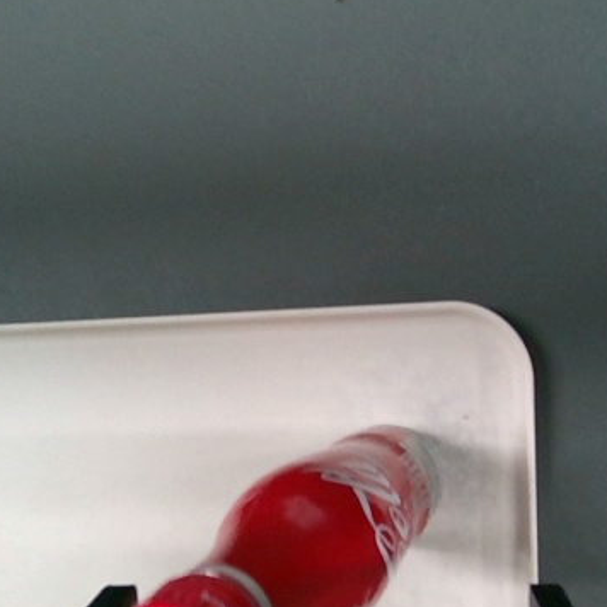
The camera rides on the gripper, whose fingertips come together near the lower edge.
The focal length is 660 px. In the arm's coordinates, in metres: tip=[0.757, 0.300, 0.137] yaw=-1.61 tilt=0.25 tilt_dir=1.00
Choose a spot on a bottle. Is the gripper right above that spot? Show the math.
Bottle: pixel (309, 558)
Where the gripper would land: (326, 598)
Offset right in the picture ≈ -0.003 m
Offset up in the picture ≈ 0.010 m
Picture right, in the arm's axes = (cos(yaw), sin(yaw)) = (cos(-1.61), sin(-1.61)) = (-0.039, -0.999)
Picture up, in the arm's axes = (-sin(yaw), cos(yaw)) = (0.999, -0.039)
Move = offset right × picture right + offset up × picture up = -0.003 × (-0.039, -0.999) + 0.010 × (0.999, -0.039) = (0.010, 0.003) m
New position = tip + move = (0.757, 0.300) + (0.010, 0.003) = (0.767, 0.303) m
Length of the move = √(0.010² + 0.003²) = 0.010 m
Lined up (within 0.02 m)? 0.010 < 0.02, so yes
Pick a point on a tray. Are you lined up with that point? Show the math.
Tray: pixel (17, 459)
Where the gripper would land: (326, 598)
Offset right in the picture ≈ -0.215 m
Offset up in the picture ≈ 0.011 m
Picture right, in the arm's axes = (cos(yaw), sin(yaw)) = (cos(-1.61), sin(-1.61)) = (-0.039, -0.999)
Picture up, in the arm's axes = (-sin(yaw), cos(yaw)) = (0.999, -0.039)
Move = offset right × picture right + offset up × picture up = -0.215 × (-0.039, -0.999) + 0.011 × (0.999, -0.039) = (0.019, 0.214) m
New position = tip + move = (0.757, 0.300) + (0.019, 0.214) = (0.776, 0.514) m
Length of the move = √(0.019² + 0.214²) = 0.215 m
Lined up (within 0.02 m)? 0.215 ≥ 0.02, so no
